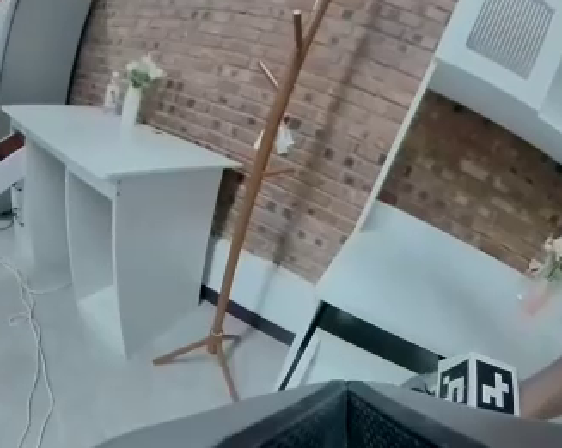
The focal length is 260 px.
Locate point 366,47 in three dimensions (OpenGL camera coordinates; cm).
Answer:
(28.3, 66.1, -83.8)

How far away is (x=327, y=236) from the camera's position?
106.4 centimetres

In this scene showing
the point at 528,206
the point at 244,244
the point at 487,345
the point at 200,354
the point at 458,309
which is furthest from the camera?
the point at 244,244

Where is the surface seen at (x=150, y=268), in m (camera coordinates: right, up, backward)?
(-0.460, -0.146, -0.888)

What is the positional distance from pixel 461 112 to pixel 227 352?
1.353 meters

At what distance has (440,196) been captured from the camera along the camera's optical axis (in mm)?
838

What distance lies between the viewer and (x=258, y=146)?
657mm

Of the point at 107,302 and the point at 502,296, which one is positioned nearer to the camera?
the point at 502,296

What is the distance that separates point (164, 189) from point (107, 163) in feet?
0.611

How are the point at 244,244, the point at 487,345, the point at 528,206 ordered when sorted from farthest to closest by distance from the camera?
the point at 244,244
the point at 528,206
the point at 487,345

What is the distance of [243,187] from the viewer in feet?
3.852

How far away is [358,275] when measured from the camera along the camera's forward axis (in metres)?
0.483

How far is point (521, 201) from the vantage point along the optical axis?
70.5 centimetres

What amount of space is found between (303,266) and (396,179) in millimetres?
544

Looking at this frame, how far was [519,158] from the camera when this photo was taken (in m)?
0.682

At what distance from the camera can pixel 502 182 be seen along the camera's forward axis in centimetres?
72.7

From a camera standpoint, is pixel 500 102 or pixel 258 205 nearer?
pixel 500 102

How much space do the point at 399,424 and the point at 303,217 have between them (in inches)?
40.67

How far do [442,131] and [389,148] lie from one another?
0.665ft

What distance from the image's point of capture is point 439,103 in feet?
2.534

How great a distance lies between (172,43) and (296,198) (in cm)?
100.4

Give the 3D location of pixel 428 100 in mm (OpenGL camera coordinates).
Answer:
(495, 454, -785)

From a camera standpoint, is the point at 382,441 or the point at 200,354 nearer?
the point at 382,441
